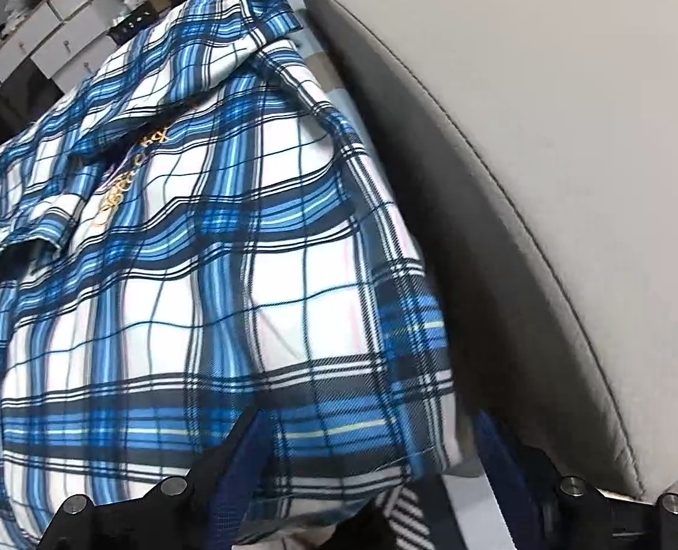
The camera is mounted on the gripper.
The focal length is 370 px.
Operator: How far from the camera would you say the spot at (99, 283) is in meters? Leave out the unit.
Robot: 0.206
Operator: Compute the depth of the spot at (123, 224) in camera coordinates. [meters] Leave out the unit.
Robot: 0.227
Operator: how far away is the spot at (203, 317) from the camera in this shot
[meters] Leave out the unit.
Robot: 0.168
Operator: nearer the camera? the spot at (183, 142) or the spot at (248, 256)
Robot: spot at (248, 256)
Operator: Please report the distance between the lens and the spot at (116, 416). [meters] Leave out the unit.
Robot: 0.156
Operator: how far is it the spot at (203, 317) to the spot at (183, 142)
[meters] Leave out the unit.
Robot: 0.153
